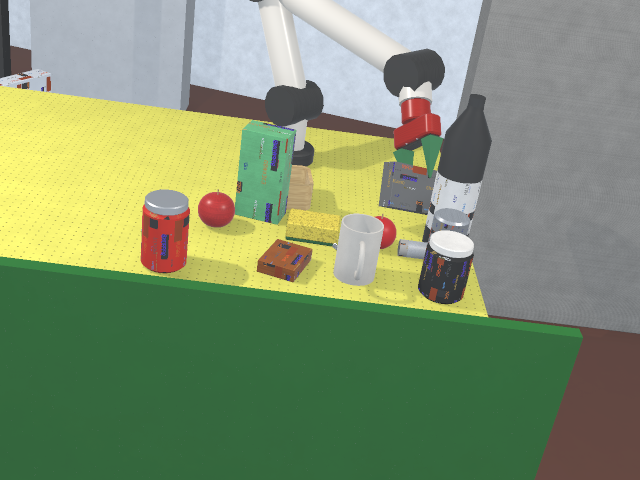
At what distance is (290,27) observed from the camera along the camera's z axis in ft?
5.995

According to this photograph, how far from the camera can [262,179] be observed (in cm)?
160.7

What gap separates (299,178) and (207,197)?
28.0 cm

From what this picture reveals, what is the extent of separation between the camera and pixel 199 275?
1.436 m

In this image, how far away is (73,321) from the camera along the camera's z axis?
1.027 metres

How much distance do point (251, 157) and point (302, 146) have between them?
340mm

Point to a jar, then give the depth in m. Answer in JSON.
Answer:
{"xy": [446, 267], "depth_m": 1.420}

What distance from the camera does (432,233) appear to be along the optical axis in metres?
1.508

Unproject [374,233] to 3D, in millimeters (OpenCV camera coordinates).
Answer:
(94, -11, 1433)

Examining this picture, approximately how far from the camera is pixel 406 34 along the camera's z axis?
4.461 m

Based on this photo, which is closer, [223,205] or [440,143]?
[223,205]

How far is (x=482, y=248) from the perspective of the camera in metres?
2.913

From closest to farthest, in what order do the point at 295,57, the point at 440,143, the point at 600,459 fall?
the point at 440,143
the point at 295,57
the point at 600,459

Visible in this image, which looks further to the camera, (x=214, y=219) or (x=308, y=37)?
(x=308, y=37)

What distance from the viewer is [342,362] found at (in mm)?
1049

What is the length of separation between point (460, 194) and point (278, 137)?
14.20 inches

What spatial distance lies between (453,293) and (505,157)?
1.408 meters

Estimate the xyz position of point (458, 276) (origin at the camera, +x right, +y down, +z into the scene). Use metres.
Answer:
(0.240, 0.063, 1.431)
